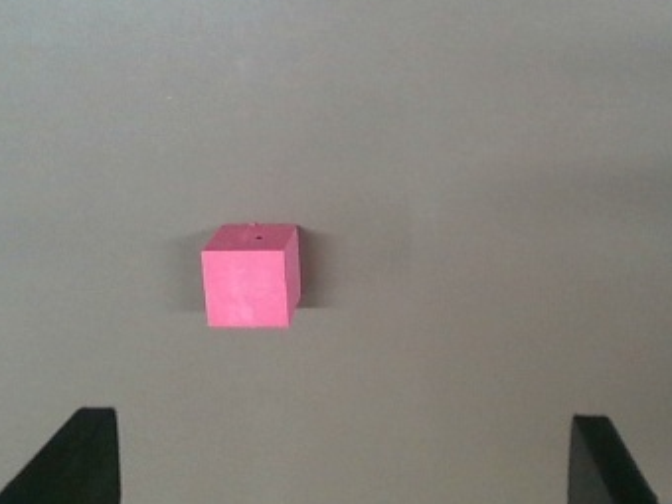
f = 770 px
Would translating the pinkish-red cube at [250, 257] in the image's +x direction increase its horizontal distance from the gripper? Format: JSON Answer: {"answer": false}
Will moving the gripper forward by 0.2 metres overshoot the pinkish-red cube at [250, 257] at the fingertips? Format: JSON Answer: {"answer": false}
